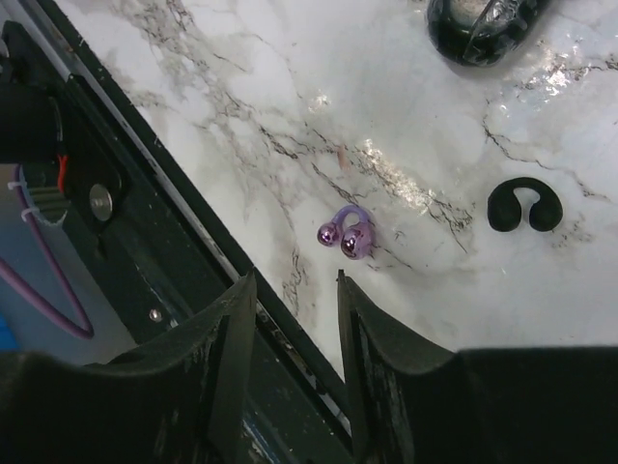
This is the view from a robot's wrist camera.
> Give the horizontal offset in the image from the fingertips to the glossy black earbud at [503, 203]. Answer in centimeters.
8.5 right
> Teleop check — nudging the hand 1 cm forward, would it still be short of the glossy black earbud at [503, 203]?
Yes.
